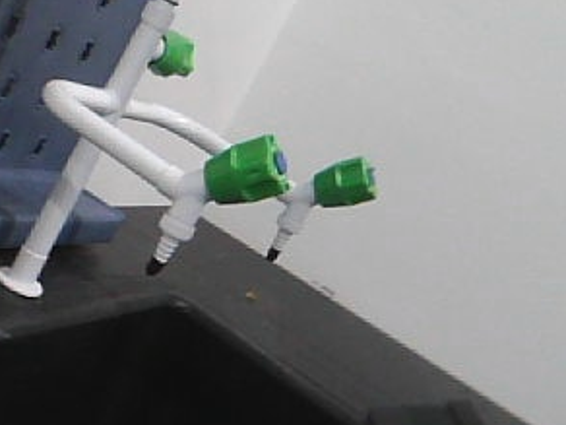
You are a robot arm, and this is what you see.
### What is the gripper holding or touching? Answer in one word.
Nothing

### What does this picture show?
It shows a white lab-style tap with green knobs and black-tipped nozzles, standing on a dark countertop beside a black sink.

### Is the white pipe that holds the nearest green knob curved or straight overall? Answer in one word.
Curved

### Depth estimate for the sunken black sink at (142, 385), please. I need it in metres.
1.01

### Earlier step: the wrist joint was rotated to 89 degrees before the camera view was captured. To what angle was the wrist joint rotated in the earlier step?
The wrist joint was rotated to 89 degrees.

